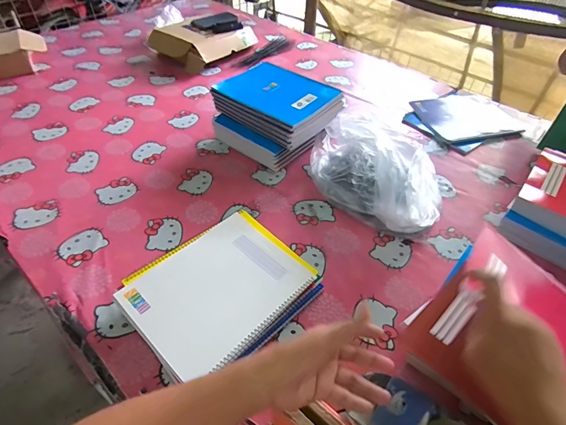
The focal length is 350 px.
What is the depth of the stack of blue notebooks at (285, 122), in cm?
86.9
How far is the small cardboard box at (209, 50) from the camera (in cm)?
123.5
